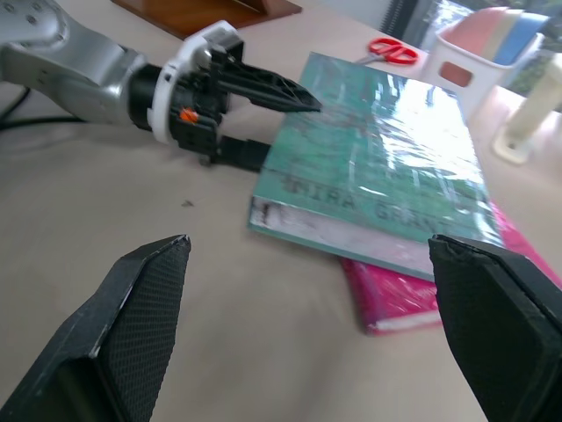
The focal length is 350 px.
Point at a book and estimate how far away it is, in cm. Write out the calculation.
Position in the image: (371, 175)
Edge pixels: (275, 139), (488, 198)
Span in the image = sqrt((488 - 275)^2 + (198 - 139)^2) = 221 px
True span ≈ 16.3 cm
Distance from the camera = focal length * true span / span in the image = 350 * 16.3 / 221 = 25.8 cm
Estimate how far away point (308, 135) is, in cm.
27.7
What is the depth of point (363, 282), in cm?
23.4
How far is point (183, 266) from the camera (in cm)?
10.0
